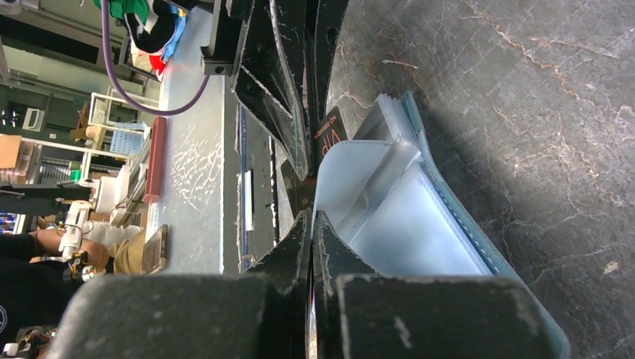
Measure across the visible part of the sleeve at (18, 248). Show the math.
Physical size ≈ 7.3 cm
Edge pixels: (18, 235), (18, 259)
Size in the image = 259 - 235 = 24 px
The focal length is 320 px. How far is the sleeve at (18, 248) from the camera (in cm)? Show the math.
Depth = focal length * physical size / size in the image = 320 * 7.3 / 24 = 97.3 cm
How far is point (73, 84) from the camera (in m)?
4.584
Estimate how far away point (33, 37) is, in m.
4.446
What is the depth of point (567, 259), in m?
0.128
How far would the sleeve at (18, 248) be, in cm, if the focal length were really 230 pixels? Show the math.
Depth = focal length * physical size / size in the image = 230 * 7.3 / 24 = 70.0 cm
